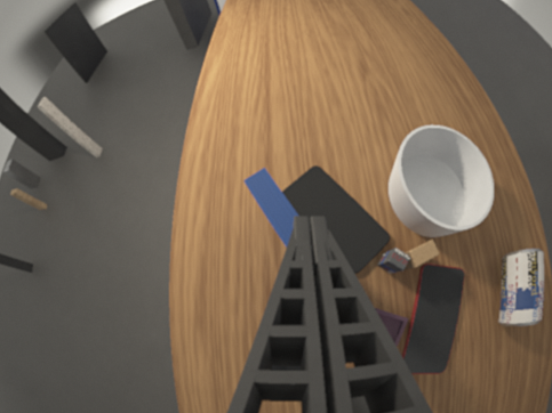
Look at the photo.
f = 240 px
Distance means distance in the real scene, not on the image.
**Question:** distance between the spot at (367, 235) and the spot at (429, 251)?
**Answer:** 89 mm

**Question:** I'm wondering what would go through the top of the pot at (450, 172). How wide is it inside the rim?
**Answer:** 146 mm

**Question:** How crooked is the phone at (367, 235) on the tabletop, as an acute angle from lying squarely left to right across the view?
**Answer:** 51 deg

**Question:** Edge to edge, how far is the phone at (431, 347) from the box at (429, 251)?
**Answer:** 7 mm

